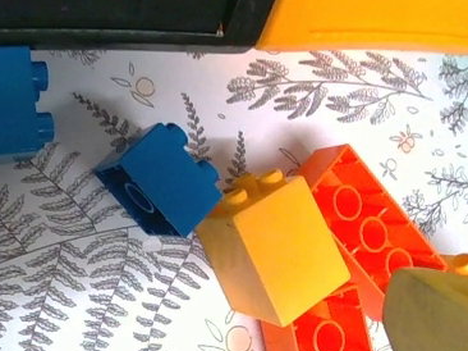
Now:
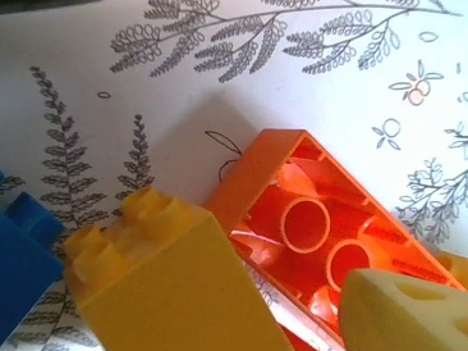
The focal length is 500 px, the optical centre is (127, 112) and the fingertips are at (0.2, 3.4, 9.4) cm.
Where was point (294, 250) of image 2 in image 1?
[341, 217]
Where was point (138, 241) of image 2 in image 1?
[258, 192]
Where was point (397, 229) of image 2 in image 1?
[401, 214]
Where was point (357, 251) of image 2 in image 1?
[377, 226]
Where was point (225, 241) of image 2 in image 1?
[310, 193]
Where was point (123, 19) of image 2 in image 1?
[234, 72]
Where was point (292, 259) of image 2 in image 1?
[340, 222]
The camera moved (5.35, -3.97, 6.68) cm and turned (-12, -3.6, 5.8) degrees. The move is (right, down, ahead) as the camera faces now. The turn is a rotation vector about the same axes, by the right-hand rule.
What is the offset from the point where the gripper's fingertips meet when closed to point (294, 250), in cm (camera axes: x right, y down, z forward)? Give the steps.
Same point in image 1: (341, 217)
Lens distortion: small
Without the rotation = (341, 217) rotated by (12, 3.6, -5.8) degrees = (380, 89)
Disparity in y = 89 - 250 = -161 px
Pixels from centre = 89 - 112 = -23 px
Depth = (focal length * move down - pixels from centre * move ahead) / disparity = (500 * (-3.97) - (-23) * 6.68) / (-161) = (-1985 - (-153.64)) / (-161) = -1831.36 / (-161) = 11.4 cm
Right of the camera = (x - centre x) * depth / focal length = (294 - 127) * 11.4 / 500 = 3.8 cm
Down from the camera = (y - centre y) * depth / focal length = (250 - 112) * 11.4 / 500 = 3.1 cm
From the fingertips = (right, down, depth) - fingertips = (3.8, 3.1, 11.4) - (0.2, 3.4, 9.4) = (3.6, -0.3, 2.0) cm
Between the fingers? no
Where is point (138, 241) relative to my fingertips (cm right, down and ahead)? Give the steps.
Same point in image 1: (258, 192)
Lens distortion: small
Without the rotation = (258, 192) rotated by (12, 3.6, -5.8) degrees = (293, 72)
Disparity in y = 72 - 241 = -169 px
Pixels from centre = 72 - 112 = -40 px
Depth = (focal length * move down - pixels from centre * move ahead) / disparity = (500 * (-3.97) - (-40) * 6.68) / (-169) = (-1985 - (-267.2)) / (-169) = -1717.8 / (-169) = 10.2 cm
Right of the camera = (x - centre x) * depth / focal length = (138 - 127) * 10.2 / 500 = 0.2 cm
Down from the camera = (y - centre y) * depth / focal length = (241 - 112) * 10.2 / 500 = 2.6 cm
From the fingertips = (right, down, depth) - fingertips = (0.2, 2.6, 10.2) - (0.2, 3.4, 9.4) = (0.0, -0.8, 0.8) cm
Between the fingers? maybe
